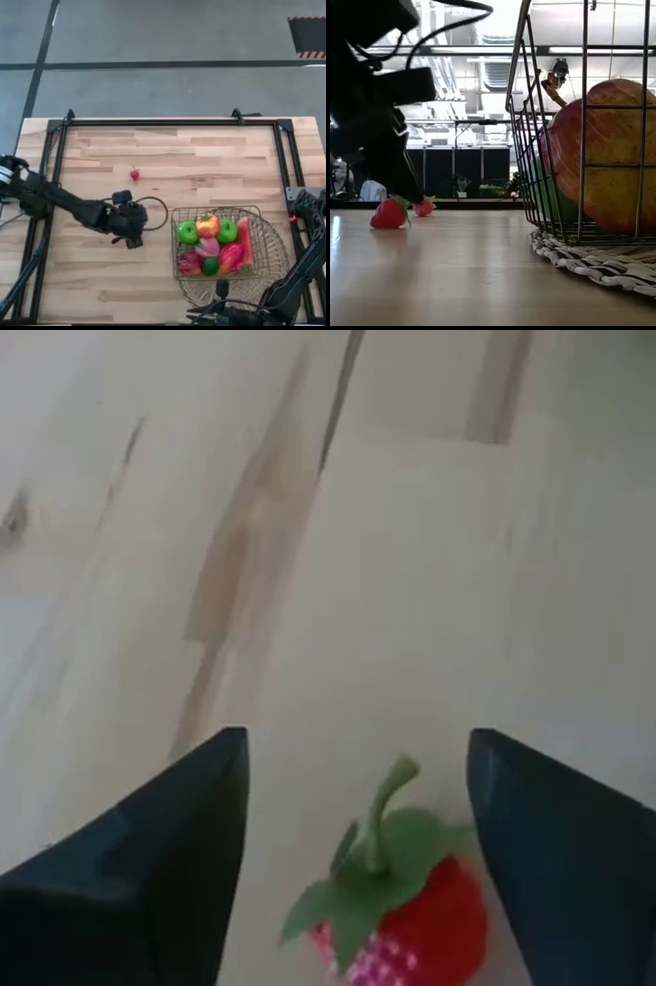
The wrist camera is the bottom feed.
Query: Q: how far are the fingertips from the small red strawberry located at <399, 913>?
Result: ~31 millimeters
